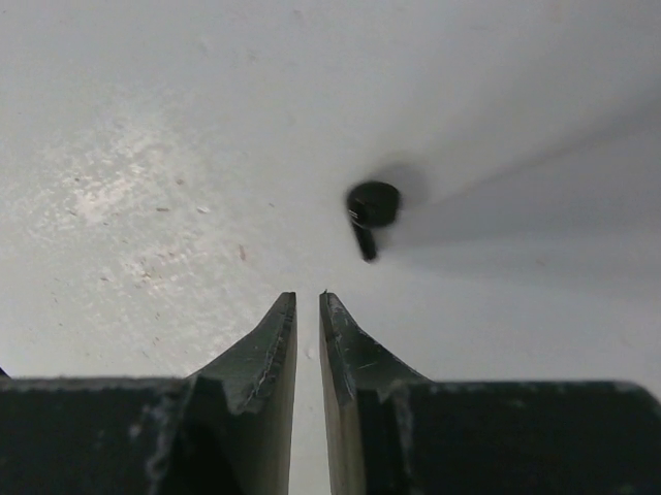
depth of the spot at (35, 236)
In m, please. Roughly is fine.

0.21

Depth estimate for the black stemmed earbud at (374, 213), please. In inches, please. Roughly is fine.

6

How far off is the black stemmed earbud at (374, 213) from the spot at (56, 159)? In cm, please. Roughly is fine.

14

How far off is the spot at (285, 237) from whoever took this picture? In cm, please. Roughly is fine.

17

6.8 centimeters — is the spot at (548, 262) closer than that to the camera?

nope

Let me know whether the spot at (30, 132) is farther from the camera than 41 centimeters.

nope

